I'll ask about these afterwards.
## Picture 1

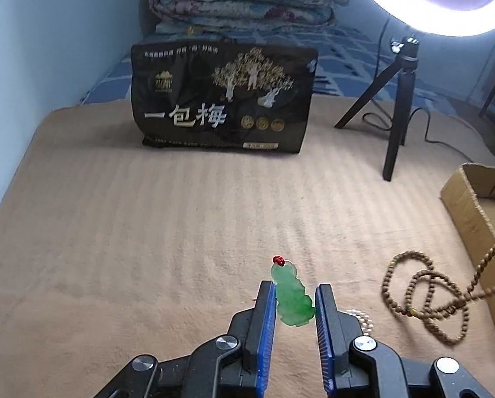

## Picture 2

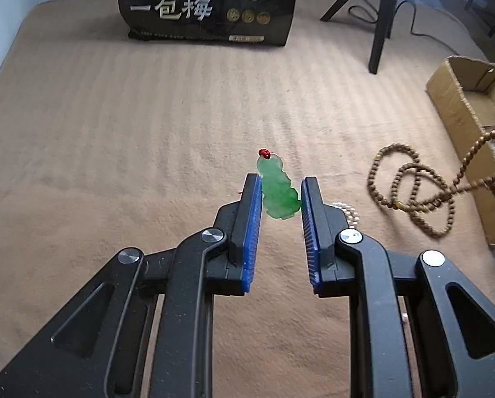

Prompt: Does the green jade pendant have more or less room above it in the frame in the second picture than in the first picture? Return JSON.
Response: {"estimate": "less"}

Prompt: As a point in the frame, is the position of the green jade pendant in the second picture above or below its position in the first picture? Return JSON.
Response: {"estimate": "above"}

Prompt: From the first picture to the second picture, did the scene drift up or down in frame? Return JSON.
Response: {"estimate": "up"}

